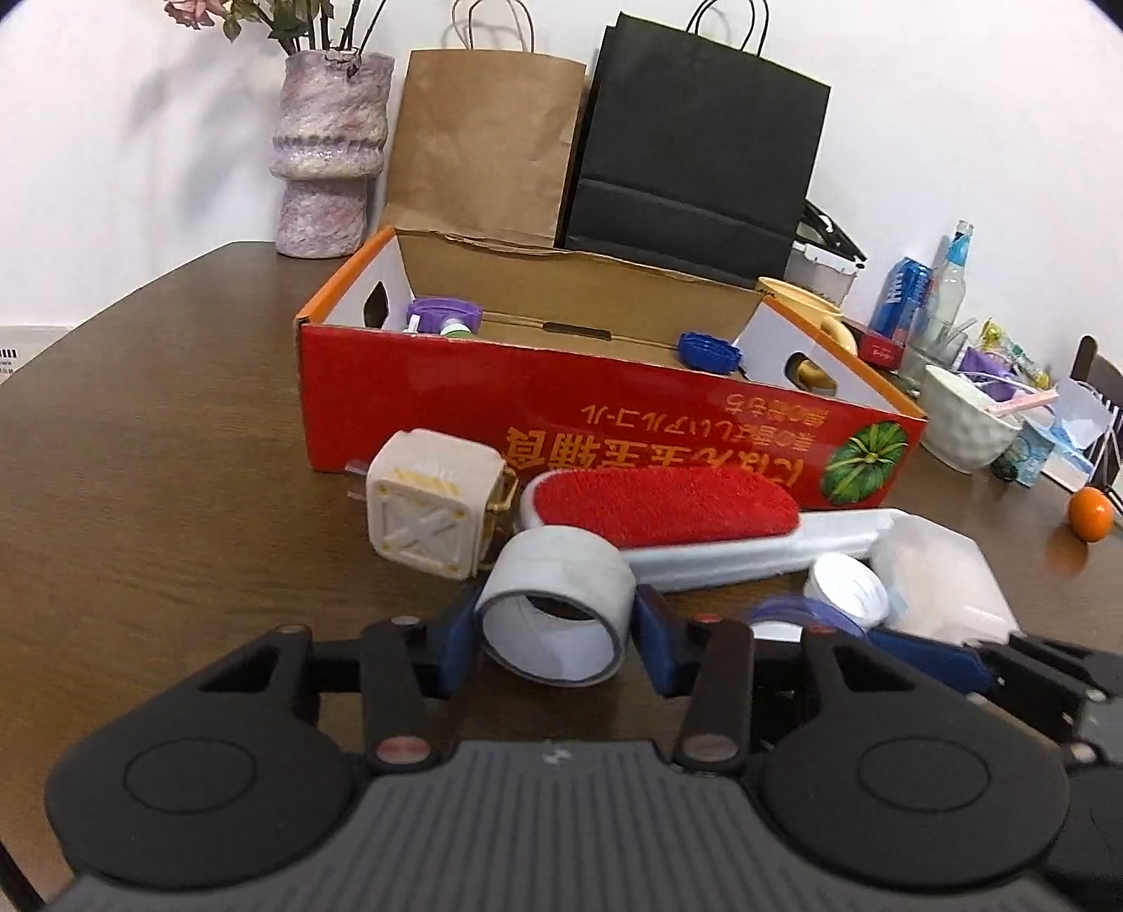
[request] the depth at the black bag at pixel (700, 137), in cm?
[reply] 45.0
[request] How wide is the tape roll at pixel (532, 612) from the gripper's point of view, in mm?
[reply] 38
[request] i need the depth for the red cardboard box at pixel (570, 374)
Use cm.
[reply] 20.1
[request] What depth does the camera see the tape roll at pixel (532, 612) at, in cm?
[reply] 14.8
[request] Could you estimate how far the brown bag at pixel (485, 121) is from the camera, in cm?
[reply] 47.2
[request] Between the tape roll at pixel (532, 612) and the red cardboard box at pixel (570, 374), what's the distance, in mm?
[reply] 95
